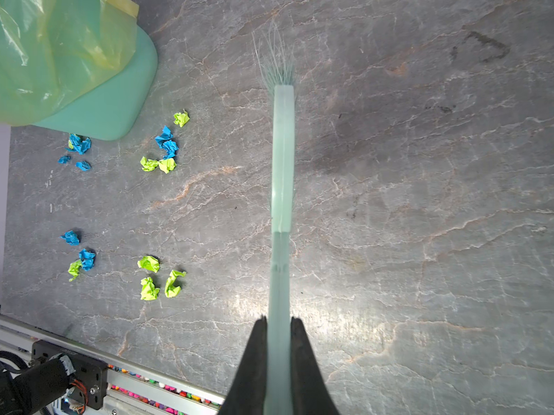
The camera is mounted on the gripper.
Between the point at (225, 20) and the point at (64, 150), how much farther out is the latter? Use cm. 12.3
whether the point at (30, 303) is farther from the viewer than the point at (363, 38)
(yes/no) Yes
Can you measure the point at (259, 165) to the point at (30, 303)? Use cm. 57.3
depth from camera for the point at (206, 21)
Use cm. 34.7
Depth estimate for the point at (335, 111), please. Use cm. 28.3
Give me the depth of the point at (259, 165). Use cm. 31.6
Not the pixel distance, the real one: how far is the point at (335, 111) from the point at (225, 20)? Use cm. 21.7
